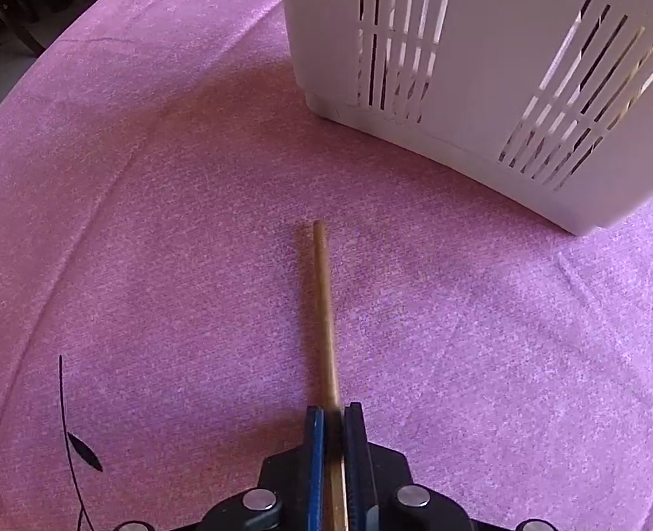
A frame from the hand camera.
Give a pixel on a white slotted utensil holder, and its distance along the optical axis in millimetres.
x=527, y=22, 76mm
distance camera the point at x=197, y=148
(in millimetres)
162mm
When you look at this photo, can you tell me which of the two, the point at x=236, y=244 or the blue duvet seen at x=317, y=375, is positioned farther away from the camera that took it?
blue duvet not found
